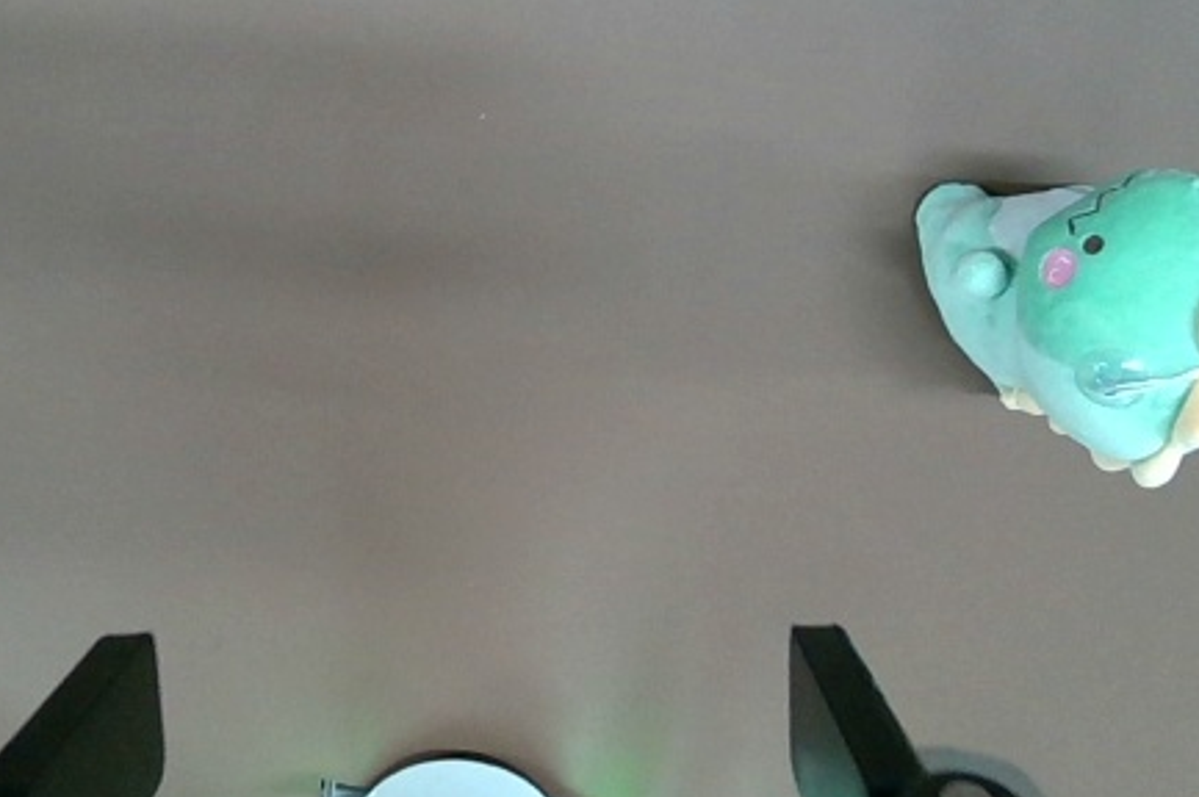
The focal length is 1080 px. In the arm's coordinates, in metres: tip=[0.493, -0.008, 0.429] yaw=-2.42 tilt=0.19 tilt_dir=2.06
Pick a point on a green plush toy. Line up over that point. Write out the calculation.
Green plush toy: pixel (1122, 308)
Spot straight below the gripper: (552, 128)
Offset right in the image ≈ 0.232 m
Offset up in the image ≈ -0.044 m
Image right, in the arm's axes = (cos(yaw), sin(yaw)) = (cos(-2.42), sin(-2.42)) = (-0.751, -0.661)
Image up, in the arm's axes = (-sin(yaw), cos(yaw)) = (0.661, -0.751)
Move = offset right × image right + offset up × image up = 0.232 × (-0.751, -0.661) + (-0.044) × (0.661, -0.751) = (-0.203, -0.120) m
New position = tip + move = (0.493, -0.008) + (-0.203, -0.120) = (0.290, -0.128) m
Length of the move = √((-0.203)² + (-0.120)²) = 0.236 m
Lined up before the move (within 0.02 m)? 0.236 ≥ 0.02, so no
